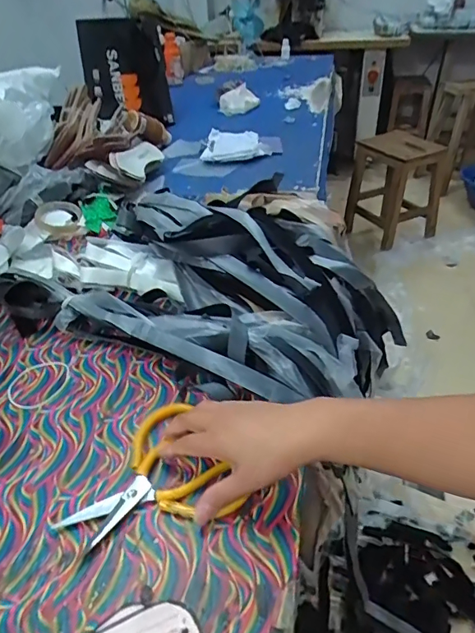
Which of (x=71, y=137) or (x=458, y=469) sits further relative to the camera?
(x=71, y=137)

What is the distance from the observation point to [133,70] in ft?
4.55

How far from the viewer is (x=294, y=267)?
673 millimetres

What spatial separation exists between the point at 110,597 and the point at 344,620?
759mm

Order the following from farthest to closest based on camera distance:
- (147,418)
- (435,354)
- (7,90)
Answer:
(435,354), (7,90), (147,418)

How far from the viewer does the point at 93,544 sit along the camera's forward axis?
0.42 meters

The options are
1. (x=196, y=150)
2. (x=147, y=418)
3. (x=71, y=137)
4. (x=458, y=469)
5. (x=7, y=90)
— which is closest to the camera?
(x=458, y=469)

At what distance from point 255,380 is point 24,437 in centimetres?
27.5

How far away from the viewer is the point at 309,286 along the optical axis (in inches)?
25.48

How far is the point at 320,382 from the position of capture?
1.852 feet

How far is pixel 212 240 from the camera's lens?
664mm

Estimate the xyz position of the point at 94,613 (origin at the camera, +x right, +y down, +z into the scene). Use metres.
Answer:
(-0.118, 0.245, 0.378)

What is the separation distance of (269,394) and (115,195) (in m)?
0.73

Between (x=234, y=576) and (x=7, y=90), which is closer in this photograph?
(x=234, y=576)

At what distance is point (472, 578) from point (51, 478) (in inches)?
38.99

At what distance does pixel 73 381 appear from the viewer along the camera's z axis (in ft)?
1.95

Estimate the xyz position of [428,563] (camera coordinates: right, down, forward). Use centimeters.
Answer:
(43.6, 56.3, 104.5)

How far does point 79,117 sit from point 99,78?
14.91 inches

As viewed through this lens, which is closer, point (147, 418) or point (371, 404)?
point (371, 404)

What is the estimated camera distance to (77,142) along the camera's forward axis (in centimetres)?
108.7

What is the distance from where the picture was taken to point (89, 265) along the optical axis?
757 millimetres

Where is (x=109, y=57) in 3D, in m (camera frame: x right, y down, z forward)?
(-0.377, -0.765, 1.351)

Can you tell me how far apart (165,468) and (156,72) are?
1.32 meters
